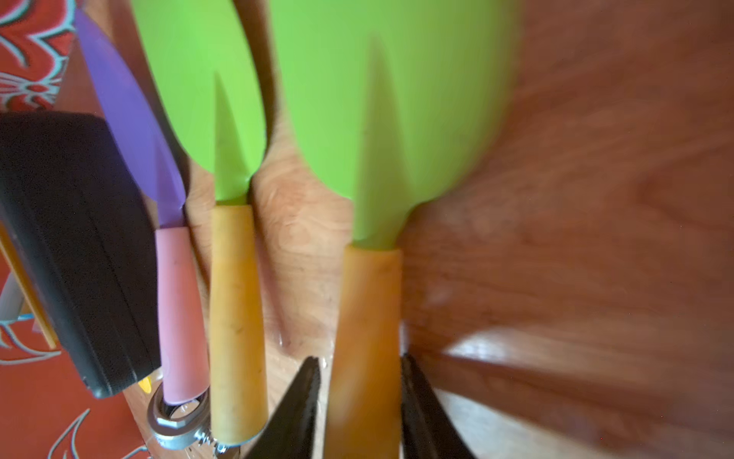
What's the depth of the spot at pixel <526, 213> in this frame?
6.1 centimetres
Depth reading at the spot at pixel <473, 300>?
7.4 centimetres
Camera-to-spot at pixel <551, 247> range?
6.0 centimetres
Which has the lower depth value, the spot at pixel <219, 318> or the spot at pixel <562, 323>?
The spot at pixel <562, 323>
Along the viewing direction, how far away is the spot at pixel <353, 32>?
6.7 centimetres
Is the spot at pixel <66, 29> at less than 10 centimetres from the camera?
No
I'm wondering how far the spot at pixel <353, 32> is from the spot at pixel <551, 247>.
7.0 centimetres
